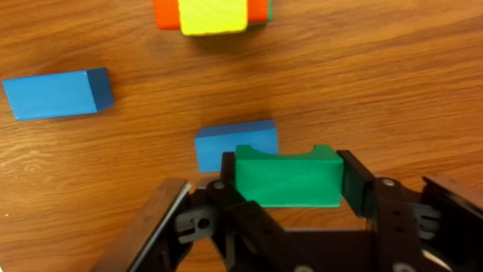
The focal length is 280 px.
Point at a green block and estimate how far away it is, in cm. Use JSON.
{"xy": [282, 180], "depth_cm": 16.0}
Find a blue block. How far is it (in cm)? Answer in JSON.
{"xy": [73, 93], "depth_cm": 19.5}
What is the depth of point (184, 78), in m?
0.22
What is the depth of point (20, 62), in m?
0.22
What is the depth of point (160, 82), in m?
0.22
